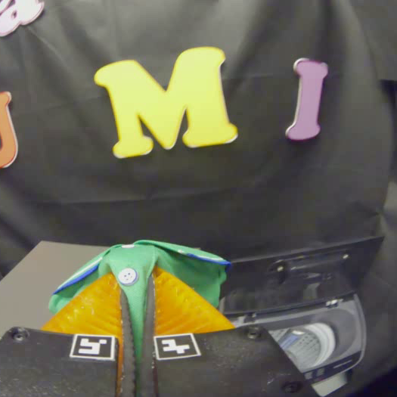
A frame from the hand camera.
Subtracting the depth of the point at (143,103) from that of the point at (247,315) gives -9cm.
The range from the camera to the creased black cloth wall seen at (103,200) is 78cm.
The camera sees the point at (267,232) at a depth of 91cm.
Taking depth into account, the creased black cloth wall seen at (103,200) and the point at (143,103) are 39cm apart.
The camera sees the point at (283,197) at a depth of 84cm.
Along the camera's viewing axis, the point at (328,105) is 67cm out.
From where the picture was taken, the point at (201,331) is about 9cm away.
